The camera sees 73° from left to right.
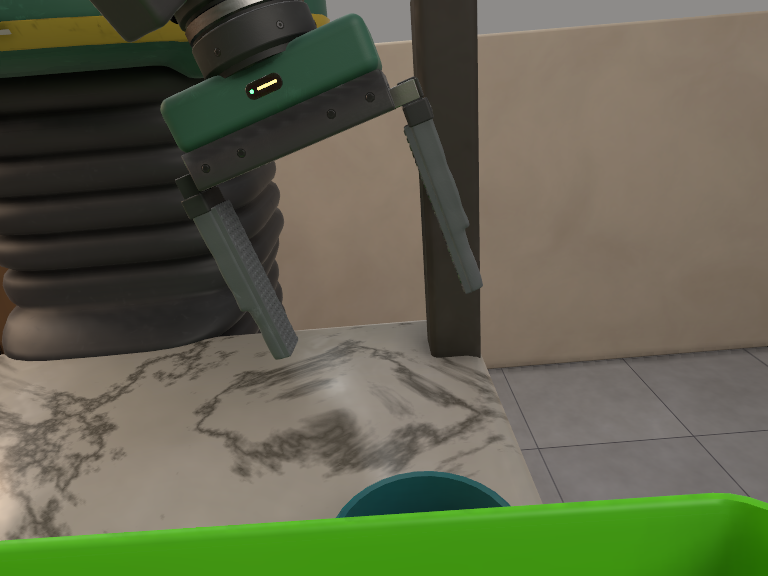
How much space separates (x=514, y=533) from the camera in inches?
5.94

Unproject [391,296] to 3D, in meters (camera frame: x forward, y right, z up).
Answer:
(2.011, 0.029, -0.033)

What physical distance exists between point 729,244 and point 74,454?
87.23 inches

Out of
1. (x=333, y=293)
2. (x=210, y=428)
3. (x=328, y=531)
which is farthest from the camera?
(x=333, y=293)

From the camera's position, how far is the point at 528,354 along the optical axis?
6.956 ft

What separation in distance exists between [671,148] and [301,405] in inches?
72.79

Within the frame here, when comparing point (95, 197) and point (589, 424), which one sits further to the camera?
point (589, 424)

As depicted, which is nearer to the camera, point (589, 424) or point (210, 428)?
point (210, 428)

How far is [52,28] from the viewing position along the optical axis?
440mm

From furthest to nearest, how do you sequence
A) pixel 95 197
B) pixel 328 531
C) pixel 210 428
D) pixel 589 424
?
pixel 589 424 → pixel 95 197 → pixel 210 428 → pixel 328 531

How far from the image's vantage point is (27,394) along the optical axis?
511mm

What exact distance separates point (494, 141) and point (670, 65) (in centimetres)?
61.9

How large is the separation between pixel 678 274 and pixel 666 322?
20.4cm

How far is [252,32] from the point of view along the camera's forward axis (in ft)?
0.785

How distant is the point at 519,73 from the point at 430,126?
1648mm

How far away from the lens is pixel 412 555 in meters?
0.154

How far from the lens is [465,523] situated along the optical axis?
0.149 m

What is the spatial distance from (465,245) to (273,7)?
0.150m

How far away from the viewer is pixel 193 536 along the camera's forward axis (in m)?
0.151

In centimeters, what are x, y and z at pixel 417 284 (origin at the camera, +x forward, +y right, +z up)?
(199.5, 12.8, 1.3)

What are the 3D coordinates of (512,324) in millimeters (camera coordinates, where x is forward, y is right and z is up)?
(2068, 510, -145)

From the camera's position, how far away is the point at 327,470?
37.7 centimetres
